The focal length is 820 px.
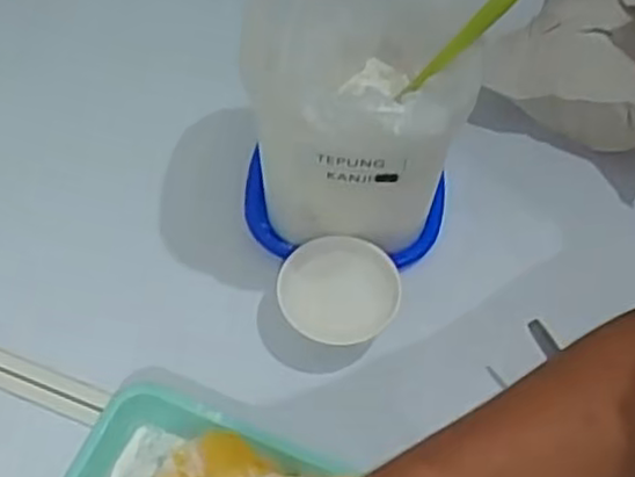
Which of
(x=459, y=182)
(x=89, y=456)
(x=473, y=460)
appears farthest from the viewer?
(x=459, y=182)

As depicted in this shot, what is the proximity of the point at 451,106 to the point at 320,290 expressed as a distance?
204mm

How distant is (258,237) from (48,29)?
31.2 centimetres

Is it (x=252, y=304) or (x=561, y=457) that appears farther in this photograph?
(x=252, y=304)

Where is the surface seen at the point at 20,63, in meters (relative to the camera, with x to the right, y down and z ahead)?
(-0.284, -0.167, 0.775)

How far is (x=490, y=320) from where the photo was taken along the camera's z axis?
660 millimetres

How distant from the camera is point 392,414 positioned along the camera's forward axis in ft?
2.00

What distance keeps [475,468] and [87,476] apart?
0.908ft

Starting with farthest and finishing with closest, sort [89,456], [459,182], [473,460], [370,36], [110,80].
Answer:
[110,80] → [459,182] → [370,36] → [89,456] → [473,460]

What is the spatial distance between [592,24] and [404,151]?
0.41 meters

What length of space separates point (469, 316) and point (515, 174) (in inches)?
6.00

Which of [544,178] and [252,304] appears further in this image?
[544,178]

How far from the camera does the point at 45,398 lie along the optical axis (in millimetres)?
622

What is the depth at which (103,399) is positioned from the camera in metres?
0.62

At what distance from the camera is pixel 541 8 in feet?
2.70

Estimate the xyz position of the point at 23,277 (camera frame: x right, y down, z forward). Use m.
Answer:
(-0.261, 0.035, 0.726)

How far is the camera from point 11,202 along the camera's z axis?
30.17 inches

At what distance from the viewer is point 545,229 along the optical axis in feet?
2.32

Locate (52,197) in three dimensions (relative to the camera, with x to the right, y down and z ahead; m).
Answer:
(-0.251, -0.039, 0.772)

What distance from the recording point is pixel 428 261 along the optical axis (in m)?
0.67

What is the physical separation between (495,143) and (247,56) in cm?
25.8

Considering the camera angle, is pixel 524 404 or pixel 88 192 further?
pixel 88 192

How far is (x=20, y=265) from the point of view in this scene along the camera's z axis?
0.73 m
